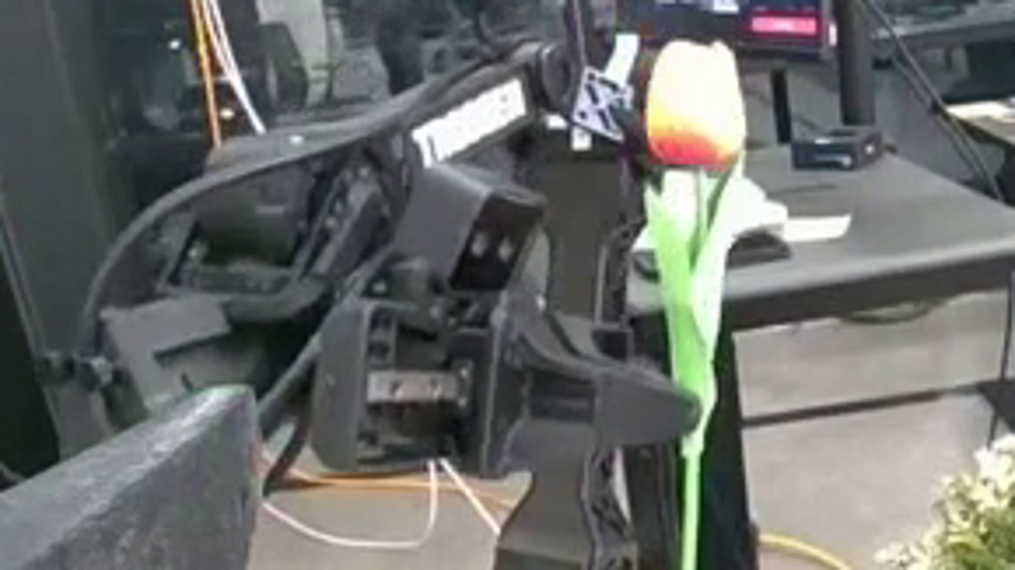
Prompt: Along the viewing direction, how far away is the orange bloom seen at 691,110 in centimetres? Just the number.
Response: 39.6

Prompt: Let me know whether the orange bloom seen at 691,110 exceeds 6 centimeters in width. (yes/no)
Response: no

